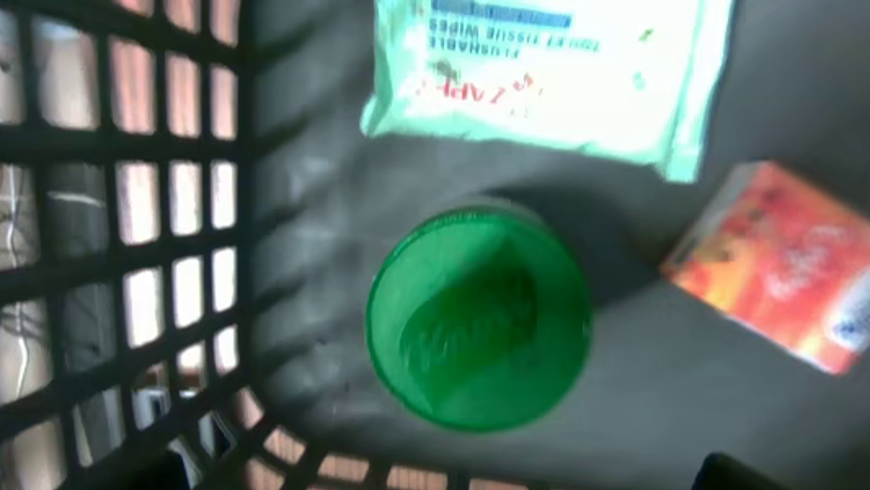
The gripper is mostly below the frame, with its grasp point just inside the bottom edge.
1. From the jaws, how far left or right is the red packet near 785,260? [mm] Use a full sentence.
With respect to the gripper tips, the lateral displacement of the red packet near 785,260 is 126mm right.
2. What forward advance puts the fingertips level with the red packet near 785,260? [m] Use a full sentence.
In the gripper's forward direction, the gap from the tips to the red packet near 785,260 measures 0.104m.
